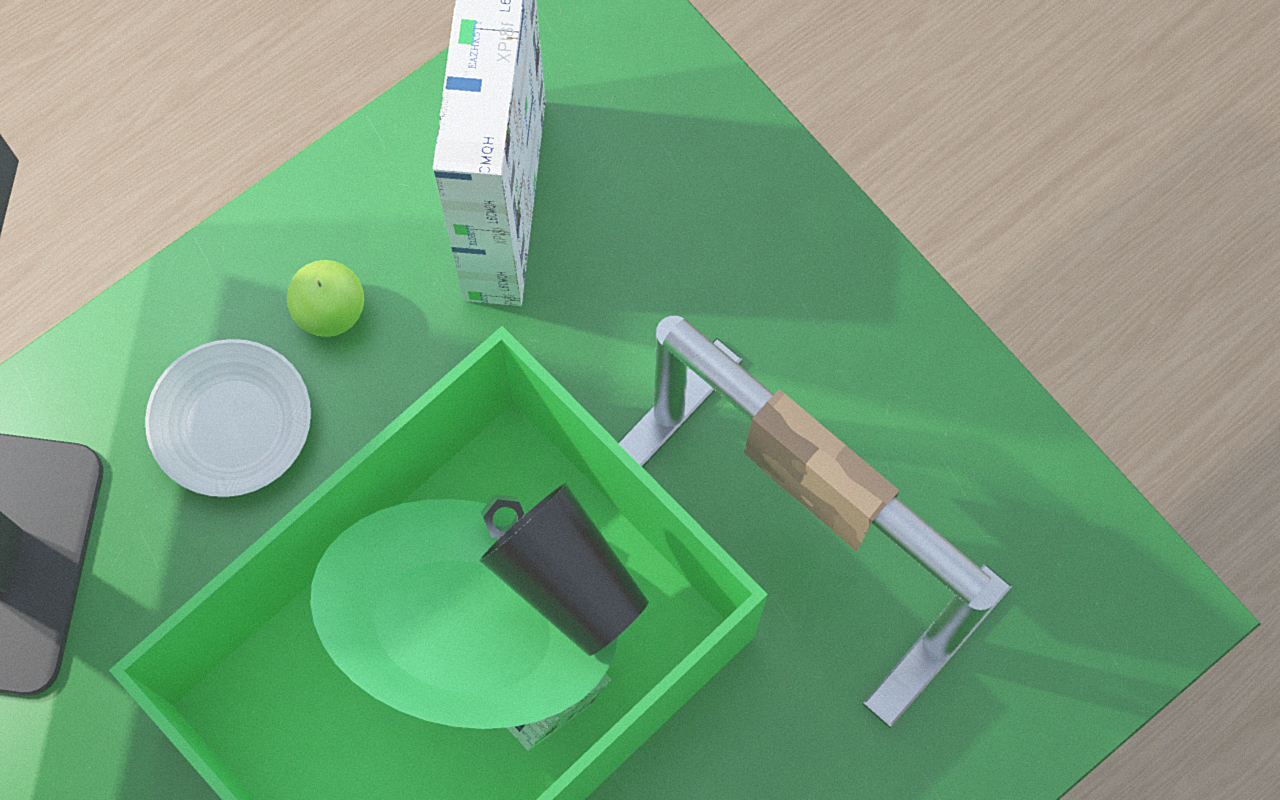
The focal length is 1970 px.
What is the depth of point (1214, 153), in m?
2.821
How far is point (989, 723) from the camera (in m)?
1.642
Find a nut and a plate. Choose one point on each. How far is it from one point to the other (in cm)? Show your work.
Nut: at (497, 505), depth ≈ 159.8 cm
Plate: at (228, 417), depth ≈ 171.6 cm
Gap in the image plane ≈ 25.3 cm
Depth gap = 171.6 − 159.8 = 11.8 cm
Distance = √(gap in the image plane² + depth gap²) = √(25.3² + 11.8²) = 27.9 cm
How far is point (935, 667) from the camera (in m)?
1.644
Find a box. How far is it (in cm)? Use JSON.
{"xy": [491, 145], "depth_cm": 149.1}
